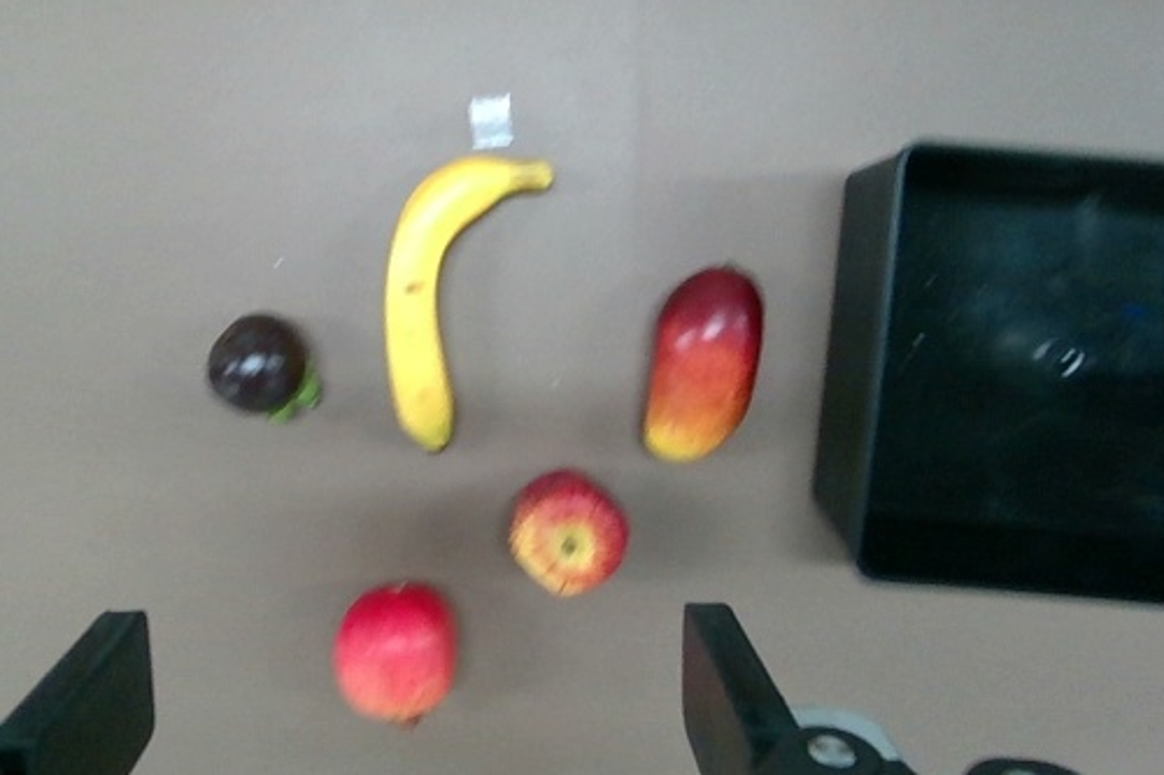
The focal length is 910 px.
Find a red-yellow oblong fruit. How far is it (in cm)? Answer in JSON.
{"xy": [708, 336], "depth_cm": 52.5}
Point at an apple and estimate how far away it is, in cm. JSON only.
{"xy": [569, 531], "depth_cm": 53.0}
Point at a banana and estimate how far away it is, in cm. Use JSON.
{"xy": [464, 189], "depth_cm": 54.6}
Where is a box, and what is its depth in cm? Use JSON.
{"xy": [1018, 415], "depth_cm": 57.5}
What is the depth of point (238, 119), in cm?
57.7
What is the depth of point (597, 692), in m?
0.601
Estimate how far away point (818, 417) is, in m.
0.583
